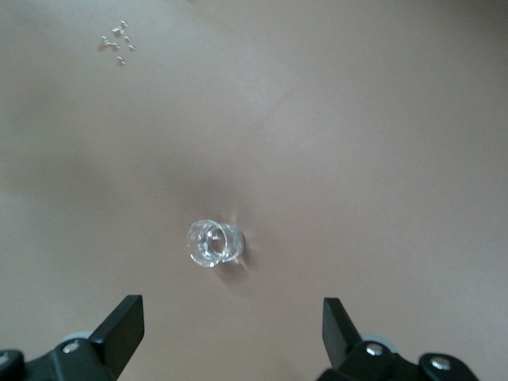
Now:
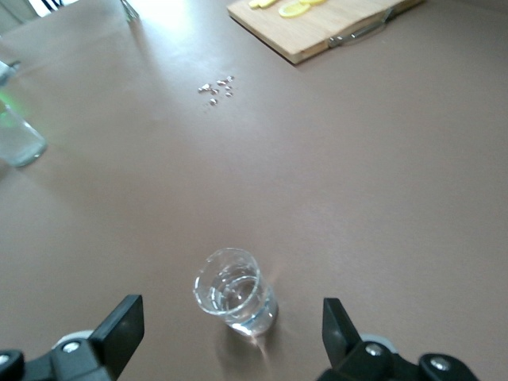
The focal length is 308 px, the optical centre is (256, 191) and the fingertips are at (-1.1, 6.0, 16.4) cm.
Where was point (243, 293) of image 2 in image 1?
[219, 235]
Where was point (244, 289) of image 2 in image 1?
[218, 233]
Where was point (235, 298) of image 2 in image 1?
[215, 240]
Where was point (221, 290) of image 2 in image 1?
[204, 241]
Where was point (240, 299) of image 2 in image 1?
[219, 240]
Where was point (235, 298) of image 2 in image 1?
[215, 239]
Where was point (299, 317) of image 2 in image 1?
[265, 237]
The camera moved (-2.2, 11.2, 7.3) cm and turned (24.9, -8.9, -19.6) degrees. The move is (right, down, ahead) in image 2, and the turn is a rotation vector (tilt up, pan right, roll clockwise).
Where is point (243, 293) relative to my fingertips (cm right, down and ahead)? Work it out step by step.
Same point in image 1: (219, 235)
Lens distortion: small
Corrected for the turn = (219, 235) rotated by (-24.9, 8.9, 19.6) degrees = (225, 377)
Shift in y = 377 - 293 = 84 px
Pixels from centre = 377 - 191 = 186 px
Depth = (focal length · move down - pixels from centre · move ahead) / shift = (308 · 11.2 - 186 · 7.3) / 84 = (3449.6 - 1357.8) / 84 = 2091.8 / 84 = 24.9 cm
Right of the camera = (x - centre x) · depth / focal length = (243 - 256) · 24.9 / 308 = -1.1 cm
Down from the camera = (y - centre y) · depth / focal length = (293 - 191) · 24.9 / 308 = 8.2 cm
Offset = (right, down, depth) - fingertips = (-1.1, 8.2, 24.9) - (-1.1, 6.0, 16.4) = (0.0, 2.2, 8.5) cm
Is that point where the fingertips would close? no
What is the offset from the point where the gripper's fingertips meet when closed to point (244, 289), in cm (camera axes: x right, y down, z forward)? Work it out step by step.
Same point in image 1: (218, 233)
Lens distortion: small
Corrected for the turn = (218, 233) rotated by (-24.9, 8.9, 19.6) degrees = (225, 374)
Shift in y = 374 - 289 = 85 px
Pixels from centre = 374 - 191 = 183 px
Depth = (focal length · move down - pixels from centre · move ahead) / shift = (308 · 11.2 - 183 · 7.3) / 85 = (3449.6 - 1335.9) / 85 = 2113.7 / 85 = 24.9 cm
Right of the camera = (x - centre x) · depth / focal length = (244 - 256) · 24.9 / 308 = -1.0 cm
Down from the camera = (y - centre y) · depth / focal length = (289 - 191) · 24.9 / 308 = 7.9 cm
Offset = (right, down, depth) - fingertips = (-1.0, 7.9, 24.9) - (-1.1, 6.0, 16.4) = (0.1, 1.9, 8.5) cm
Is that point where the fingertips would close? no
